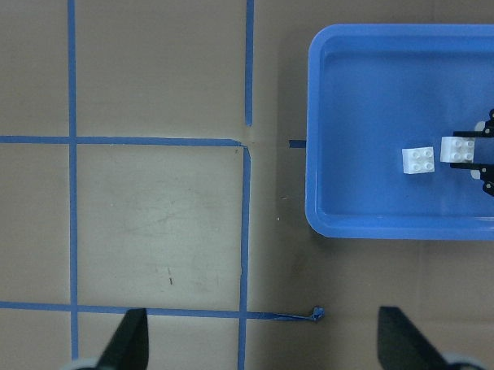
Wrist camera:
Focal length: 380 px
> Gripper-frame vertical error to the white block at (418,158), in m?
Shift 0.043 meters up.
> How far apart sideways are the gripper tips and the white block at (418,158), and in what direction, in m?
0.218 meters to the right.
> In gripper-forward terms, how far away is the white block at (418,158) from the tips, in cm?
Close to 32.9 centimeters.
